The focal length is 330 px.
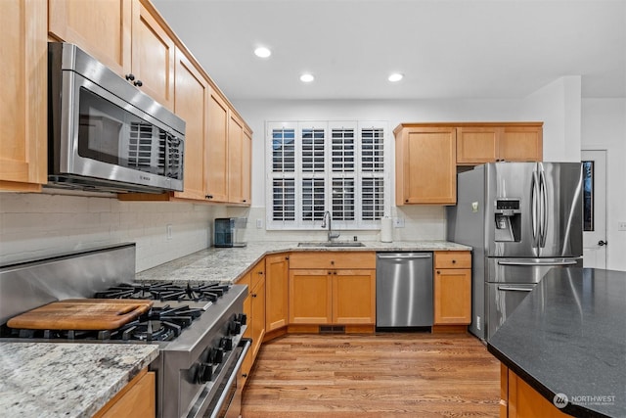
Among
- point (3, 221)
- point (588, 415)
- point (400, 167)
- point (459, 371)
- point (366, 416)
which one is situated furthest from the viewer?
point (400, 167)

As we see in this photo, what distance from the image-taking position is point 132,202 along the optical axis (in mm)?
2008

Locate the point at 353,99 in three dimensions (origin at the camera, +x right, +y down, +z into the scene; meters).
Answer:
(0.50, -1.35, 4.05)

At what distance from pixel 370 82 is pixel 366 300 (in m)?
2.30

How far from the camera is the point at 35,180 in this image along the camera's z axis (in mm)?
880

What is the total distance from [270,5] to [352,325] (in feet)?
9.66

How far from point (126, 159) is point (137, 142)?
10 centimetres

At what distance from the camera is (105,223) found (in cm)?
173

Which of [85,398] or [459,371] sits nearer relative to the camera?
[85,398]

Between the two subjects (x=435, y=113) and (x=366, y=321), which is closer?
(x=366, y=321)

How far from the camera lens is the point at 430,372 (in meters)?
2.59

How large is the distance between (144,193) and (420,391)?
7.26 ft

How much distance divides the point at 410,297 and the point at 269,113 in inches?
106

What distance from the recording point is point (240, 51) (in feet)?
9.45

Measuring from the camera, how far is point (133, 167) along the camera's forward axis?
4.13 ft

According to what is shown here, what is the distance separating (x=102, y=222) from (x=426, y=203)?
3.12 metres

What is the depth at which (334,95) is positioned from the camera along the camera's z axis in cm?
391

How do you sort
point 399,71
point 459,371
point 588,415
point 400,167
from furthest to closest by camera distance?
point 400,167
point 399,71
point 459,371
point 588,415

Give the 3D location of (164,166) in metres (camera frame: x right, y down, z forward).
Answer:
(-0.69, -0.19, 1.53)

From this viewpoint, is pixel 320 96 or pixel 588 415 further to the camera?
pixel 320 96

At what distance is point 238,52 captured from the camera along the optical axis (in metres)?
2.90

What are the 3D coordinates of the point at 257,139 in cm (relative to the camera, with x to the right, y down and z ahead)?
(-68, -86, 408)

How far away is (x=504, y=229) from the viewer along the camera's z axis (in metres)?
3.13
